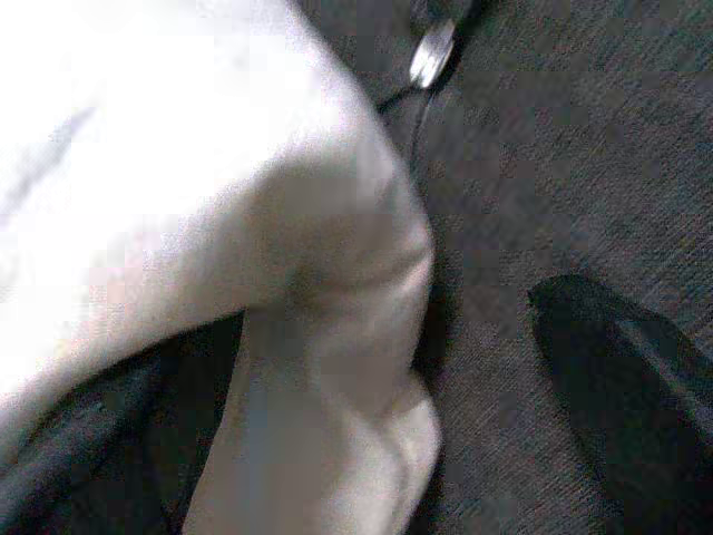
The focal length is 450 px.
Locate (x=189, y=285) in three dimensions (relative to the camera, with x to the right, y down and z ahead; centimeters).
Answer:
(-2.2, 0.3, 6.2)

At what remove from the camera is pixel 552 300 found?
9.5 centimetres

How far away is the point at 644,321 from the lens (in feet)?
0.229

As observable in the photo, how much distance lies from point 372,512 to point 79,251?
84 mm

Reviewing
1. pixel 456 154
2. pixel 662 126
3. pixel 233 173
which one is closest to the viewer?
pixel 233 173

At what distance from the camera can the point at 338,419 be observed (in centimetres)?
10.4

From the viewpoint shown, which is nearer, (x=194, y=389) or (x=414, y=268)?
(x=194, y=389)

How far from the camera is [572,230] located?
102 millimetres

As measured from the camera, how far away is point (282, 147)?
66 millimetres

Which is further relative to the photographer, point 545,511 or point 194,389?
point 545,511

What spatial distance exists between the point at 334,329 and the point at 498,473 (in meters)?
0.058

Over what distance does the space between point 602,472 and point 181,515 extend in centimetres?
6.8

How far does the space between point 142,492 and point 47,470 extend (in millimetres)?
13

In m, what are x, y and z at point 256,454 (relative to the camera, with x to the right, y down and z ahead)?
(-0.021, 0.041, 0.099)

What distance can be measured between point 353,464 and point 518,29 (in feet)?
0.371

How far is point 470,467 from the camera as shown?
0.120 m

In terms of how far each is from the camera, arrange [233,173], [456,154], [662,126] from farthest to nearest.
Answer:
[456,154] > [662,126] > [233,173]

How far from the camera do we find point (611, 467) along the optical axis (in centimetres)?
7.3

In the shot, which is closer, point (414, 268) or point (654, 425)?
point (654, 425)

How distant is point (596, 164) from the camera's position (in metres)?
0.099

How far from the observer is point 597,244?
98mm

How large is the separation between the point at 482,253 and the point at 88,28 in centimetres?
9.6

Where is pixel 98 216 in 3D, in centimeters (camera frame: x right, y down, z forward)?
(-3.5, -0.6, 6.2)
